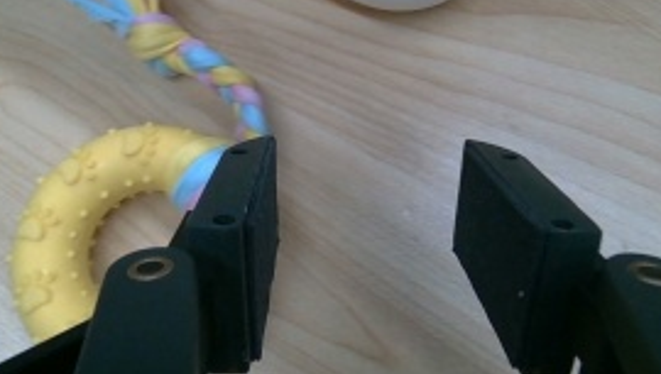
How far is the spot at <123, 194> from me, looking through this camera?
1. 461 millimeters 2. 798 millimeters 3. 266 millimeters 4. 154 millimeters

4. 154 millimeters

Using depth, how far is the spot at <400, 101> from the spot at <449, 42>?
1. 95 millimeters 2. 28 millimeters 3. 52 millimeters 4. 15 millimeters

2. 28 millimeters

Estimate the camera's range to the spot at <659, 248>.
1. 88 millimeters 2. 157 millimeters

2. 157 millimeters

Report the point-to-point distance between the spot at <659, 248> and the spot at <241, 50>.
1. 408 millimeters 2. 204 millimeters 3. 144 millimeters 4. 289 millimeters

3. 144 millimeters

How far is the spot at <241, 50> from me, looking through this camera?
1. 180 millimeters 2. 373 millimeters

1. 180 millimeters

